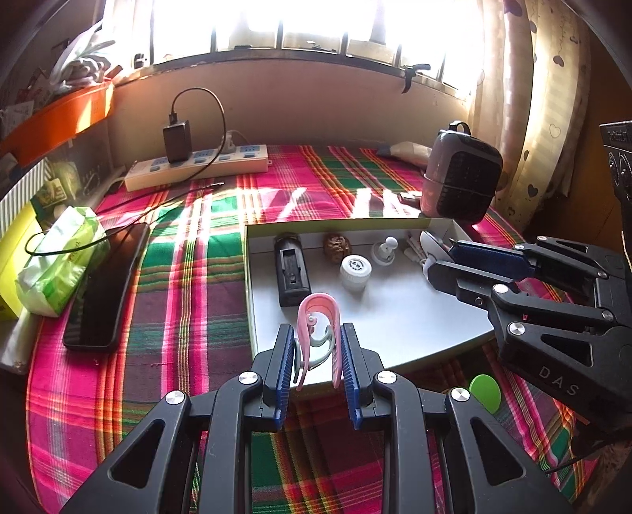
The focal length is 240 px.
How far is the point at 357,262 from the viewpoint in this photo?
212 mm

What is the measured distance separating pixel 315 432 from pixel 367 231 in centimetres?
19.1

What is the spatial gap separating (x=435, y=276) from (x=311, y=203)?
209 millimetres

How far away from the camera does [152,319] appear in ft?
0.557

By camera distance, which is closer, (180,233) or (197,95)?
(180,233)

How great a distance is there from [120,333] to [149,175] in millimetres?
277

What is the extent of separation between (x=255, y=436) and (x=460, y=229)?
288 mm

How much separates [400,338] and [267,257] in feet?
0.462

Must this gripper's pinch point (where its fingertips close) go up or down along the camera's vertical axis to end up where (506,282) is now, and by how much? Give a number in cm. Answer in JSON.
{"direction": "up", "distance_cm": 2.8}

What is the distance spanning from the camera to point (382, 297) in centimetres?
21.1

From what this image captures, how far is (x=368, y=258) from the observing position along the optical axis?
24.3 cm

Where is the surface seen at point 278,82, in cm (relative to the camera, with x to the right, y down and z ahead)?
(-7.8, -38.7, 39.2)

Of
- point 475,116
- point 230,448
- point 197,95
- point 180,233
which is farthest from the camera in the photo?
point 475,116

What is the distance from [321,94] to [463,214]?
1.255 ft

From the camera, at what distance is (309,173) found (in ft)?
1.228

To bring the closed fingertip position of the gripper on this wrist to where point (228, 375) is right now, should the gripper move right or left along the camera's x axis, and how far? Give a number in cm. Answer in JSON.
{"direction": "left", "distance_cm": 6.1}

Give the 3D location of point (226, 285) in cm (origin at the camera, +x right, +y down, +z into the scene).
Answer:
(-7.9, 1.4, 20.4)

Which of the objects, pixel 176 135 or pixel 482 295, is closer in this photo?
pixel 482 295

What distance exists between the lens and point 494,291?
0.089m

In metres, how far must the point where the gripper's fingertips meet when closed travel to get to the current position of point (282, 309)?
0.067

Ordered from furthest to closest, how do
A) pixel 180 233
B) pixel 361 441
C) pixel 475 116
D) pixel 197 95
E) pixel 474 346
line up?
pixel 475 116 → pixel 197 95 → pixel 180 233 → pixel 474 346 → pixel 361 441

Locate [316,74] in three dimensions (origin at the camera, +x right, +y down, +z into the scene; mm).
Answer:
(2, -411, 396)

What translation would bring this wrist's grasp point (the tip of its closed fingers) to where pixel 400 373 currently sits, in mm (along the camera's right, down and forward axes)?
(59, 37, 20)

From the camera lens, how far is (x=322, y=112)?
0.459 metres

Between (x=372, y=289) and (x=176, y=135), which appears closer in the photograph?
(x=372, y=289)

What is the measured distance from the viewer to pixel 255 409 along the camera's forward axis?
0.068 meters

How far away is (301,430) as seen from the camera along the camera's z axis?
131 mm
